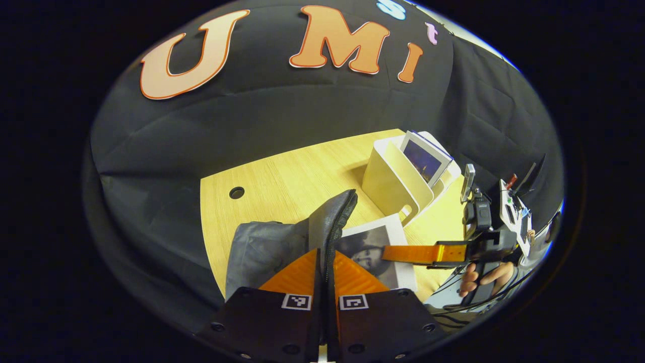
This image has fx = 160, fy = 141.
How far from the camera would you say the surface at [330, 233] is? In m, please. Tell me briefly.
Estimated at 0.139 meters.

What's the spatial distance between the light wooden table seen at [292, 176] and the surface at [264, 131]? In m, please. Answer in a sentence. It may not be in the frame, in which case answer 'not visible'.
That's roughly 0.215 meters.

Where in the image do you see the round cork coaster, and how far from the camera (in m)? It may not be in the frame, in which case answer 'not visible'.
not visible

